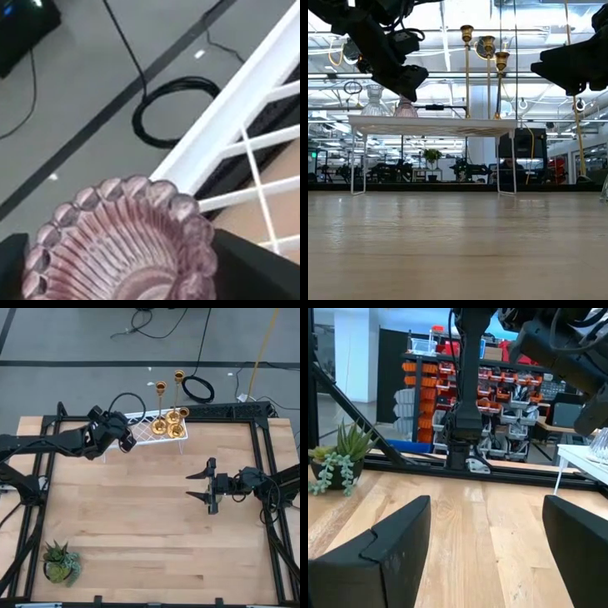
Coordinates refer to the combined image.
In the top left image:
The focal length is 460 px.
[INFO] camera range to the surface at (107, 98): 1.87m
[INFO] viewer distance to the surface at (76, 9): 2.40m
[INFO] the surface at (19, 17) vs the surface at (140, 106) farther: The surface at (19, 17)
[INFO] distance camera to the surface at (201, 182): 0.20m
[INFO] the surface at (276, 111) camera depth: 0.22m
